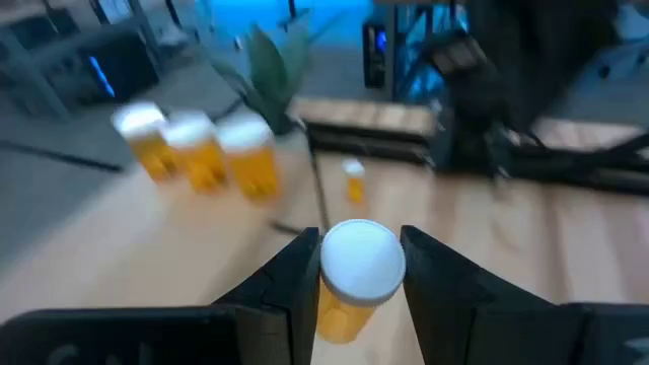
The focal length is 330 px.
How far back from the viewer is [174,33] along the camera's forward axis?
396.5cm

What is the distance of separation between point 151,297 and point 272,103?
1.050ft

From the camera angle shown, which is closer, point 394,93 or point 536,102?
point 536,102

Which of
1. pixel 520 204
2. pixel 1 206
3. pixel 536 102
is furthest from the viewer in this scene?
pixel 1 206

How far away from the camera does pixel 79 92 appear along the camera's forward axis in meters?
2.998

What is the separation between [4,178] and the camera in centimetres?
227.2

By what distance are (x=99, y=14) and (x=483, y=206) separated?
414.2 cm

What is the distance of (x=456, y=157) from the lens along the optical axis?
521 mm

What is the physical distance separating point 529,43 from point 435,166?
332 millimetres

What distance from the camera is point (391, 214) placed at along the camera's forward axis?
1.574 feet

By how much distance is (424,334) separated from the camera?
3.25 inches

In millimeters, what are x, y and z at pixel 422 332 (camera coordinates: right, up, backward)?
(24, -38, -84)

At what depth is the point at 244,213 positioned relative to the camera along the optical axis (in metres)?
0.302

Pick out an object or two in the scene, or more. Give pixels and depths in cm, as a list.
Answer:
- white cap [362, 261]: 9.6 cm

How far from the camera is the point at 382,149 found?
0.578 meters

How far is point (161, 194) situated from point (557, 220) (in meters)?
0.492

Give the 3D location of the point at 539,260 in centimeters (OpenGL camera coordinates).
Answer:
(25.8, -9.0, -39.6)

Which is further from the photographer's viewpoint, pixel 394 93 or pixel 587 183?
pixel 394 93
